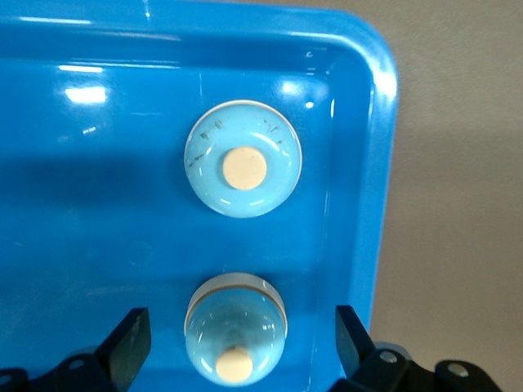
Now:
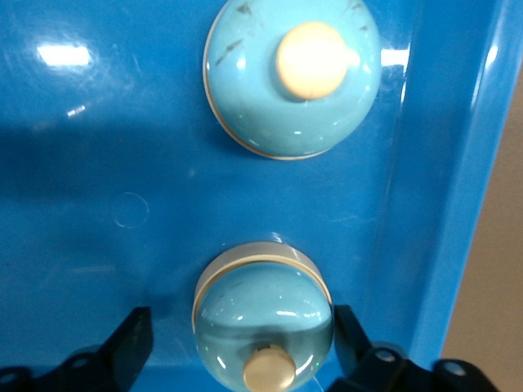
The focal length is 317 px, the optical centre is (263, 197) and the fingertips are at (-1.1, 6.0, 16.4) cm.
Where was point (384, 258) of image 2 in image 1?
[325, 284]
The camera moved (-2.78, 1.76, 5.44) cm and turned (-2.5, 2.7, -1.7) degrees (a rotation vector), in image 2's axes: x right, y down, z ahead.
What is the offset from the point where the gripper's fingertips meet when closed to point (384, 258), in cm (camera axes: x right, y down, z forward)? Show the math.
Same point in image 1: (325, 284)
Lens distortion: small
Corrected for the turn = (325, 284) rotated by (2.5, -2.7, 1.7) degrees = (307, 270)
Shift in x = 307 - 384 = -77 px
Pixels from centre = 307 - 263 = 44 px
Depth = (focal length * move right - pixels from centre * move ahead) / shift = (317 * (-2.78) - 44 * 5.44) / (-77) = (-881.26 - 239.36) / (-77) = -1120.62 / (-77) = 14.6 cm
Right of the camera = (x - centre x) * depth / focal length = (384 - 263) * 14.6 / 317 = 5.6 cm
Down from the camera = (y - centre y) * depth / focal length = (258 - 197) * 14.6 / 317 = 2.8 cm
From the fingertips = (right, down, depth) - fingertips = (5.6, 2.8, 14.6) - (-1.1, 6.0, 16.4) = (6.7, -3.2, -1.8) cm
Between the fingers? no
